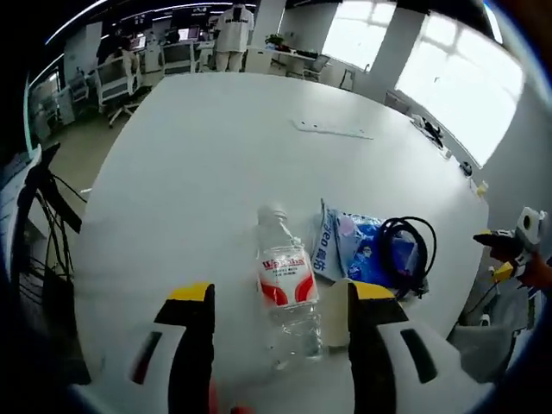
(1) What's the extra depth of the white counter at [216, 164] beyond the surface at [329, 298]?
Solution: With the surface at [329, 298] set to zero depth, the white counter at [216, 164] sits at 10.3cm.
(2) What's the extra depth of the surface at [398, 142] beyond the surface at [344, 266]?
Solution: With the surface at [344, 266] set to zero depth, the surface at [398, 142] sits at 39.4cm.
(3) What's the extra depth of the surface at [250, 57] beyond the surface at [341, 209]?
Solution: With the surface at [341, 209] set to zero depth, the surface at [250, 57] sits at 186.5cm.
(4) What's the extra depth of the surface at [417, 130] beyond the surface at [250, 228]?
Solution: With the surface at [250, 228] set to zero depth, the surface at [417, 130] sits at 74.8cm.
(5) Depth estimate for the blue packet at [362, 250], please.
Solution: Looking through the camera, the blue packet at [362, 250] is about 22.0cm away.
